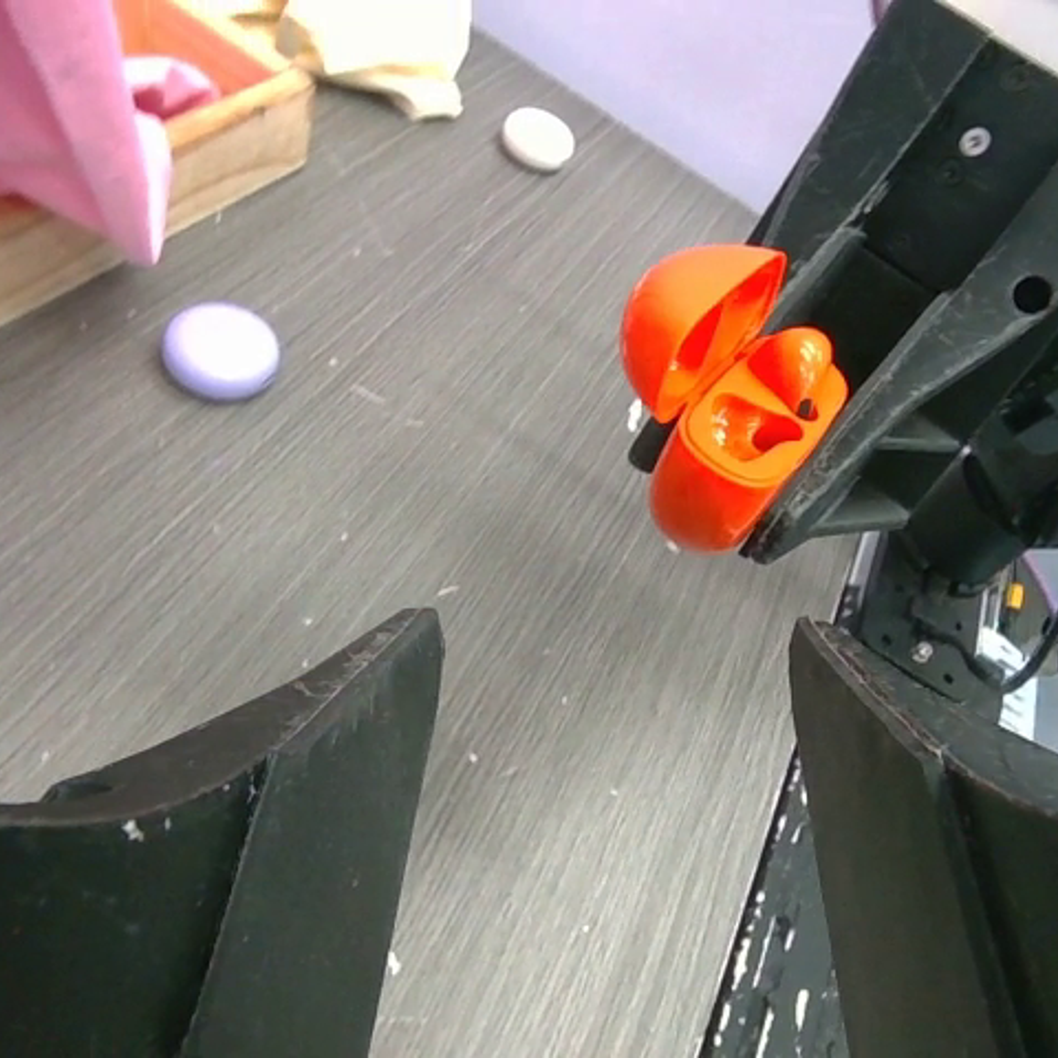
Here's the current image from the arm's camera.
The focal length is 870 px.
The estimated width of the white round puck at x=538, y=142 is 5 centimetres.
Relative to the camera, the lilac round disc sits at a depth of 38 centimetres.
The glossy orange charging case is at a depth of 15 centimetres.
The lilac round disc at x=219, y=347 lies at a distance from the white round puck at x=538, y=142 of about 30 centimetres.
